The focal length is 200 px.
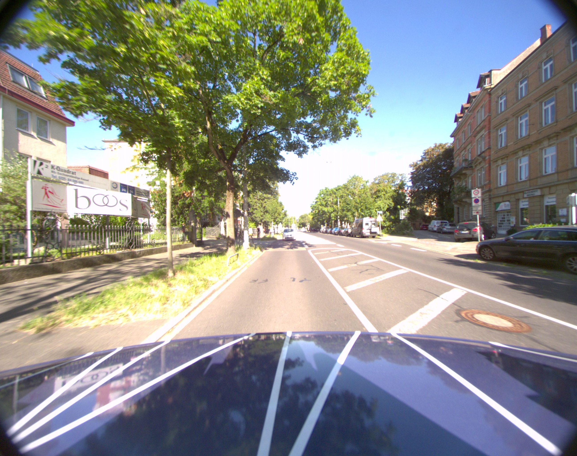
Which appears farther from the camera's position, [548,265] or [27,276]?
[548,265]

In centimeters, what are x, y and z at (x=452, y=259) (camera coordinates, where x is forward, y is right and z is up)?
(967, 778, -139)

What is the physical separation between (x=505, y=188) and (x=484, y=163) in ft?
15.5

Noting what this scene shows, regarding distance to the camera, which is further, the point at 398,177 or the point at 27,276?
the point at 398,177

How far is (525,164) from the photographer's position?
18411 millimetres

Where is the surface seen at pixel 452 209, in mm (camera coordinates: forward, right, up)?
(36416, 29256, 3678)

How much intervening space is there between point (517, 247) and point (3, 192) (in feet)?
60.7

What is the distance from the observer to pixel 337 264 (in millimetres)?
8707

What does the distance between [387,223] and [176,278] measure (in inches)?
1340

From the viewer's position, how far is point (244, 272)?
7820 mm

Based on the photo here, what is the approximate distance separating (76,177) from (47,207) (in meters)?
1.63

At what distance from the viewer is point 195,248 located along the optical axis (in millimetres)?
14347

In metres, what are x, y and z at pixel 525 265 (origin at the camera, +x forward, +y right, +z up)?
(7.77, 9.05, -1.35)

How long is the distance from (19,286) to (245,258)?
21.5 feet

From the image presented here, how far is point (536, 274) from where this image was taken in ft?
22.0

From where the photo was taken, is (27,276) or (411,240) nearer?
(27,276)

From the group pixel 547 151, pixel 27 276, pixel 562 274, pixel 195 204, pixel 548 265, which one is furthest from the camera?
pixel 195 204

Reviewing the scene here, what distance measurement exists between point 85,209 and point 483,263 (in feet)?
54.3

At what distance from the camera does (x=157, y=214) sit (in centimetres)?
2293

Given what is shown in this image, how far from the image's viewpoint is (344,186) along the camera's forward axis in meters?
54.7

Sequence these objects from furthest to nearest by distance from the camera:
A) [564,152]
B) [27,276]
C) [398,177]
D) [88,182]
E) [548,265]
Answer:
1. [398,177]
2. [564,152]
3. [88,182]
4. [548,265]
5. [27,276]

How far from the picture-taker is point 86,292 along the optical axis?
4859mm

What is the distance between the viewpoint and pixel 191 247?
1401 centimetres
